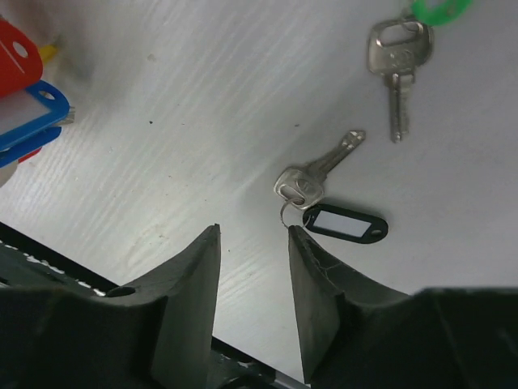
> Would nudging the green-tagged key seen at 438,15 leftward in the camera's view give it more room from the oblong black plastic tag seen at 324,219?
no
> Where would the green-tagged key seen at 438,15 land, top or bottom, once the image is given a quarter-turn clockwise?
bottom
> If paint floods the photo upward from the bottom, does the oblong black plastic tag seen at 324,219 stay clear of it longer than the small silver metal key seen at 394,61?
no
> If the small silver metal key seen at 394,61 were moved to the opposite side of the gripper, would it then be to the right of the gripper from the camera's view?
no
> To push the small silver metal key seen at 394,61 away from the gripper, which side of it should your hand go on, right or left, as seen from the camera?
left
